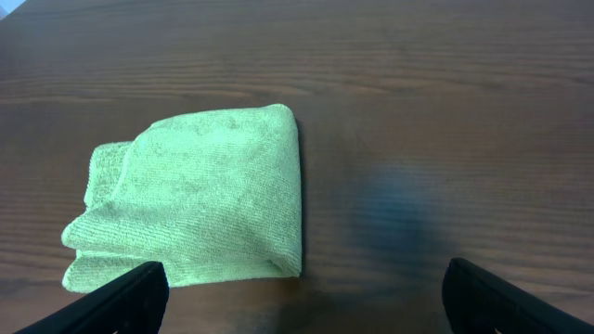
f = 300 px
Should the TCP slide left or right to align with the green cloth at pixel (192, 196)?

left

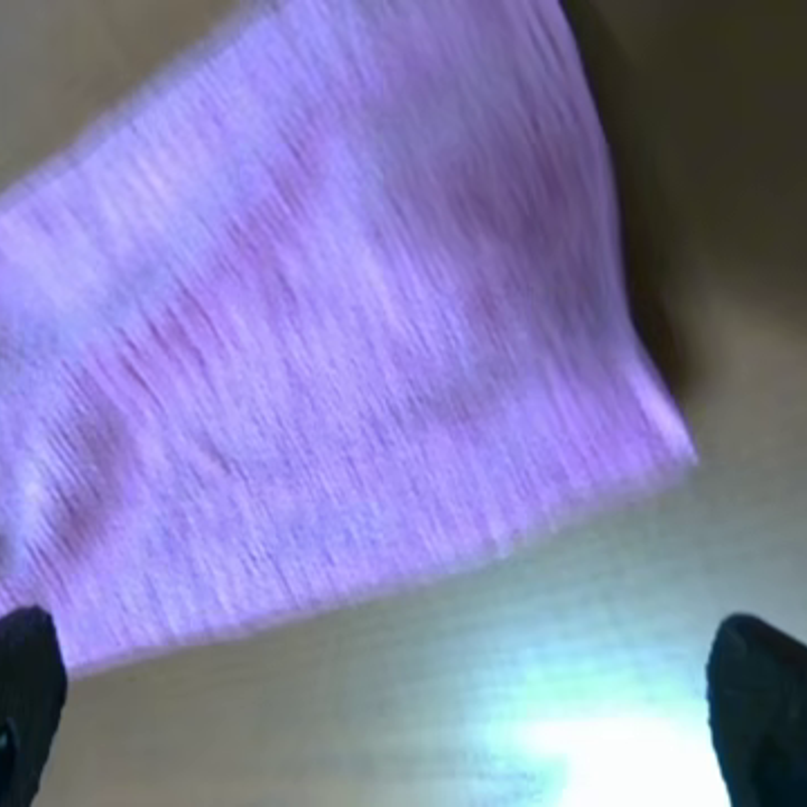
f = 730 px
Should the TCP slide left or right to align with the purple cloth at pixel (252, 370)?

left

